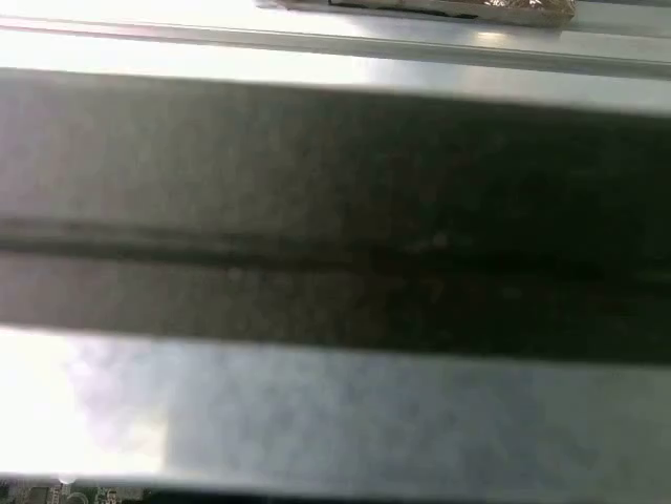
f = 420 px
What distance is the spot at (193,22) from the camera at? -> The camera is separated from the spot at (193,22) by 20.2 centimetres.
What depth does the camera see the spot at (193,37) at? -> The range from the camera to the spot at (193,37) is 20.3 centimetres.
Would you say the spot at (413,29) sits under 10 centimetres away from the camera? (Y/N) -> N
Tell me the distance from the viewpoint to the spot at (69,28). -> The range from the camera to the spot at (69,28) is 20.1 centimetres.
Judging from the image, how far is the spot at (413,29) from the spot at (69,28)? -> In the real scene, the spot at (413,29) and the spot at (69,28) are separated by 16.9 centimetres, point to point.
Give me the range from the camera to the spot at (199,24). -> The estimated depth of the spot at (199,24) from the camera is 20.2 centimetres.
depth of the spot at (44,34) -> The photo places the spot at (44,34) at a depth of 20.1 centimetres.
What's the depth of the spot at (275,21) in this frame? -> From the viewpoint of this photo, the spot at (275,21) is 20.3 centimetres away.
